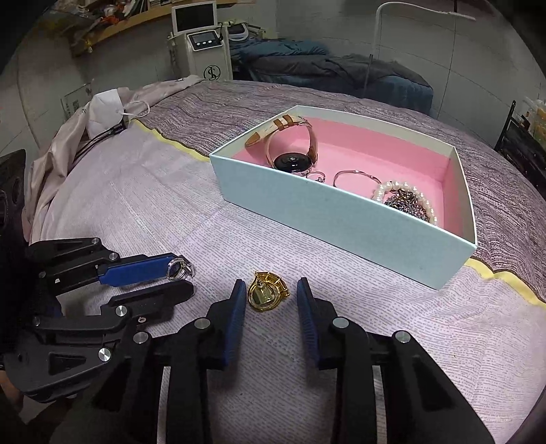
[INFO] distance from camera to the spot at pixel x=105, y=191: 217 millimetres.
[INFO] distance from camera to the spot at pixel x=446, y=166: 163 millimetres.
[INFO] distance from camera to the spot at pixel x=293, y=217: 150 millimetres.
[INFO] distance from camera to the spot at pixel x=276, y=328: 109 millimetres.
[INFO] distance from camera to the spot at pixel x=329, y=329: 76 millimetres.
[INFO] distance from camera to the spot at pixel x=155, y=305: 99 millimetres.
